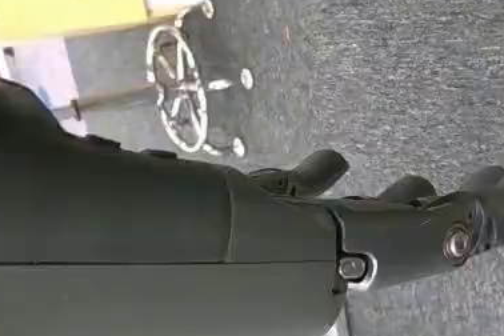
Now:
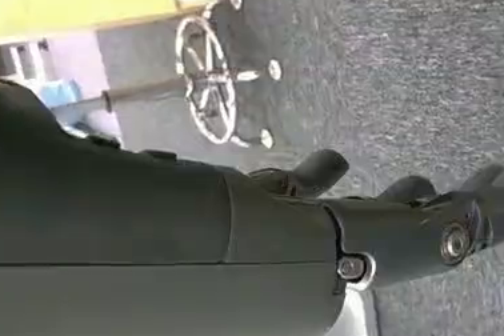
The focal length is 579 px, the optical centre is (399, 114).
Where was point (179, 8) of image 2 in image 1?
[149, 17]
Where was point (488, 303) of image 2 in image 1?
[456, 307]
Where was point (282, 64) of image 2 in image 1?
[253, 73]
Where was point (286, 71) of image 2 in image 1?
[257, 80]
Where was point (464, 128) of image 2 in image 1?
[432, 137]
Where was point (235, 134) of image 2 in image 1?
[207, 142]
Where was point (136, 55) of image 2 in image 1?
[106, 63]
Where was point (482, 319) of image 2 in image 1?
[450, 323]
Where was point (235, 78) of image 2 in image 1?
[206, 86]
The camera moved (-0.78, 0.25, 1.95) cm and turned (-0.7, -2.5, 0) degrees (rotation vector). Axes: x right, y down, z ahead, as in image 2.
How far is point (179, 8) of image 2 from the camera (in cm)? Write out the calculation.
Same point in image 1: (149, 17)
Lens distortion: small
With the camera's turn undone = (149, 17) rotated by (0.7, 2.5, 0) degrees = (178, 11)
Shift in y = 11 - 8 = 3 px, too small to triangulate
Estimated depth: about 126.2 cm
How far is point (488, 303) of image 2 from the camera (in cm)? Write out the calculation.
Same point in image 1: (456, 307)
Lens distortion: small
With the camera's turn undone = (456, 307) rotated by (0.7, 2.5, 0) degrees = (481, 300)
Shift in x = 481 - 488 = -7 px, too small to triangulate
Estimated depth: about 85.9 cm
